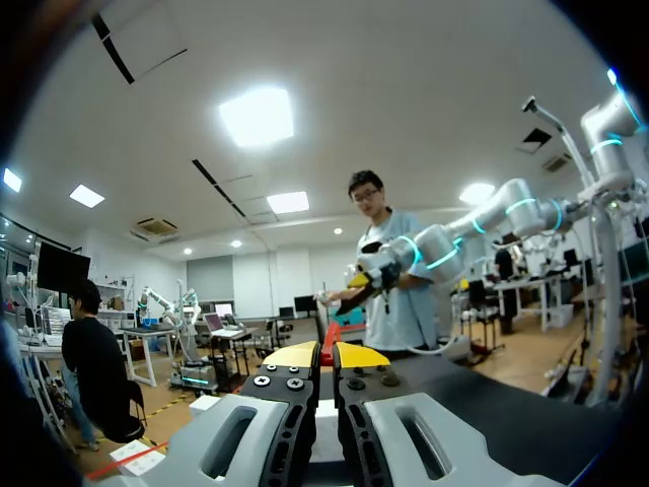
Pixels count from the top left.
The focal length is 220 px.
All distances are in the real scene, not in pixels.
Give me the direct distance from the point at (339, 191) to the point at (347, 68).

Best guess: 6.8 feet.

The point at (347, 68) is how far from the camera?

The depth is 3.9 feet.

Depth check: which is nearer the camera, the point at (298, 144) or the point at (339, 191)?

the point at (298, 144)

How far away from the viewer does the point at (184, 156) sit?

That's 5.8 feet.

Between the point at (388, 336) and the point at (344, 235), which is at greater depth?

The point at (344, 235), I'd say.

